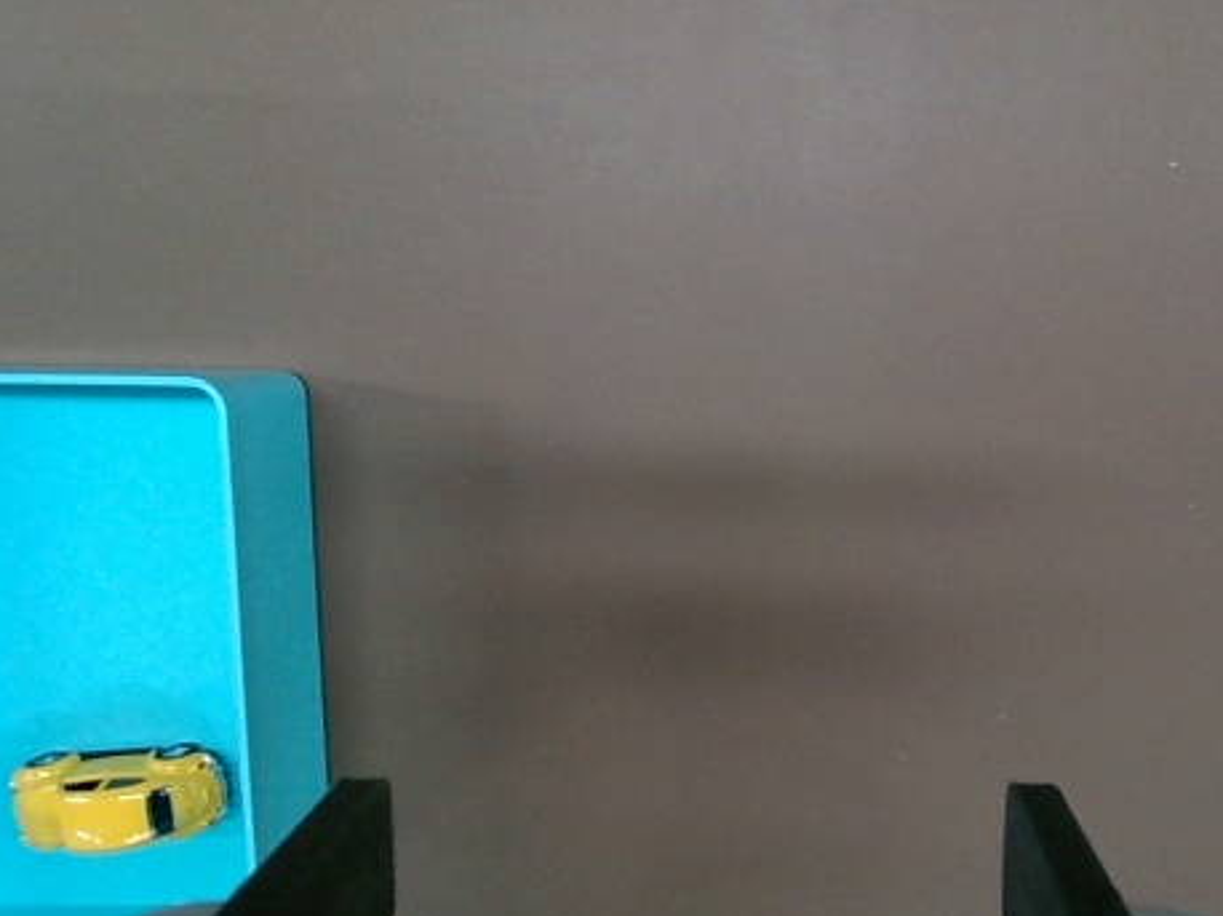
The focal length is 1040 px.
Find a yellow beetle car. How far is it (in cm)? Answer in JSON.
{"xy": [105, 799], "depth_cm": 52.3}
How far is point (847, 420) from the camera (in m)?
0.535
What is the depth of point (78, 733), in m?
0.558
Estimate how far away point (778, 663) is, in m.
0.556
